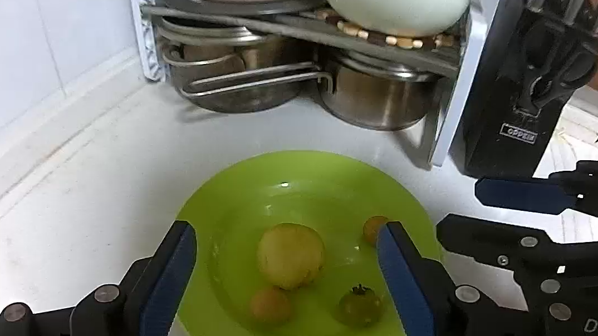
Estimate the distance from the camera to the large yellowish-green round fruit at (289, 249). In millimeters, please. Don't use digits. two hundred twenty-two millimetres
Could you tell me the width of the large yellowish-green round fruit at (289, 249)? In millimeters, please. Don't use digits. forty-six millimetres
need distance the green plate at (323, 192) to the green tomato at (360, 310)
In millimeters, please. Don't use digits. one hundred twenty-eight millimetres
